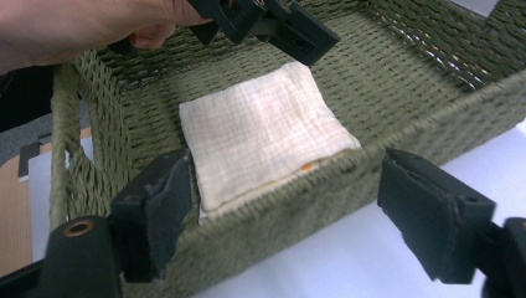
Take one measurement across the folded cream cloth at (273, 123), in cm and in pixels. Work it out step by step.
True size ≈ 13.8 cm
Edge pixels: (194, 163), (322, 100)
Size in pixels = √((322 − 194)² + (163 − 100)²) = 143 px
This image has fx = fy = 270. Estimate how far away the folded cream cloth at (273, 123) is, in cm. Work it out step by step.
Distance from the camera = focal length × true size / size in pixels = 270 × 13.8 / 143 = 26.1 cm
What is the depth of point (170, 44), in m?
0.31
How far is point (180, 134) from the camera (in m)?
0.29
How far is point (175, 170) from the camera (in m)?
0.08
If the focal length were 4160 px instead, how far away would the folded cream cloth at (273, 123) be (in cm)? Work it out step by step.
Distance from the camera = focal length × true size / size in pixels = 4160 × 13.8 / 143 = 401.5 cm
